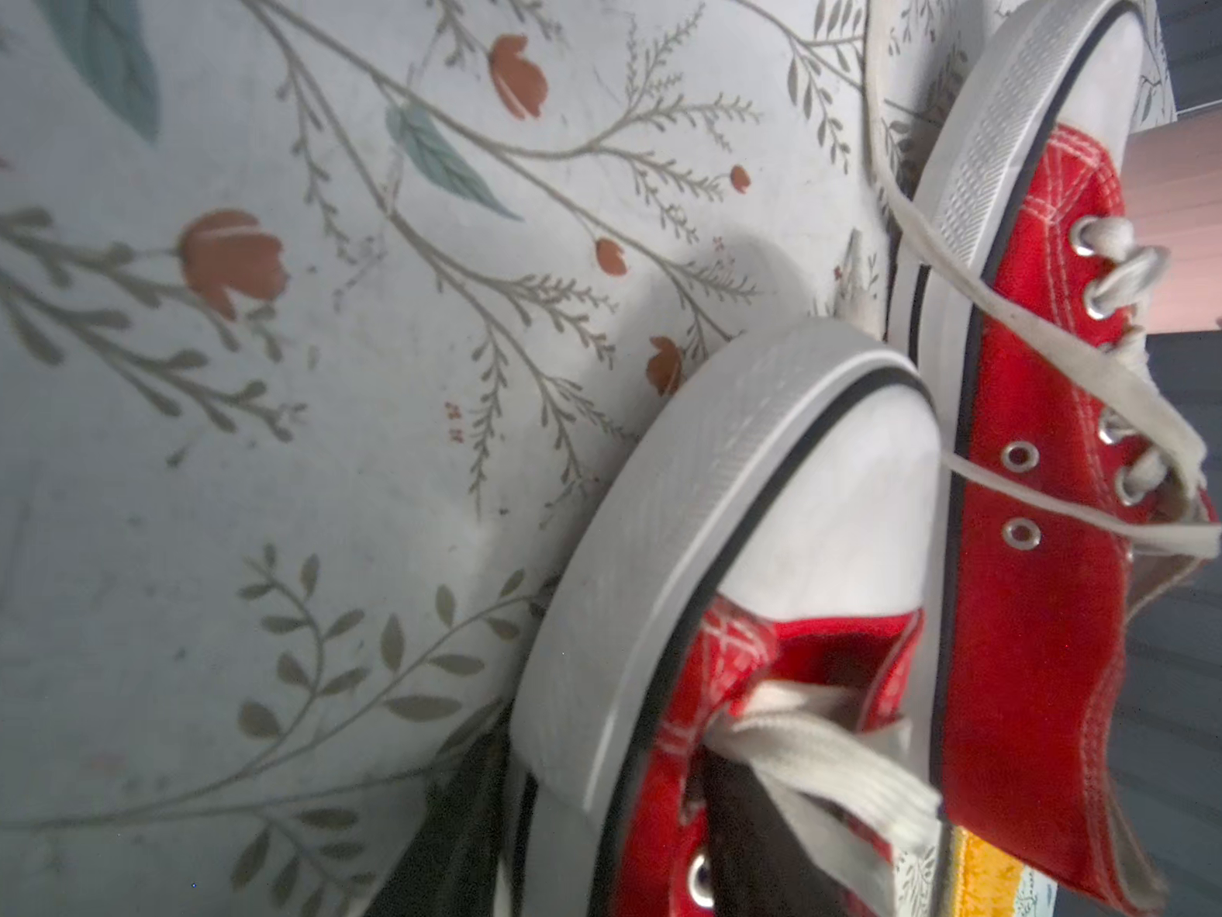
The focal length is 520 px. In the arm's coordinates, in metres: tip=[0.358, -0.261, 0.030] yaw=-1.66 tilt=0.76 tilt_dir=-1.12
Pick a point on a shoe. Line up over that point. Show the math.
Shoe: at (1078, 525)
Where the gripper would land: (598, 761)
Gap right in the picture ≈ 0.128 m
Gap up in the picture ≈ 0.031 m
Picture right, in the arm's axes = (cos(yaw), sin(yaw)) = (cos(-1.66), sin(-1.66)) = (-0.089, -0.996)
Picture up, in the arm's axes = (-sin(yaw), cos(yaw)) = (0.996, -0.089)
Move = gap right * picture right + gap up * picture up = 0.128 * (-0.089, -0.996) + 0.031 * (0.996, -0.089) = (0.019, -0.130) m
New position = tip + move = (0.358, -0.261) + (0.019, -0.130) = (0.377, -0.391) m
Distance to move = sqrt(0.019^2 + (-0.130)^2) = 0.131 m
Lined up already (within 0.02 m)? 0.131 >= 0.02, so no
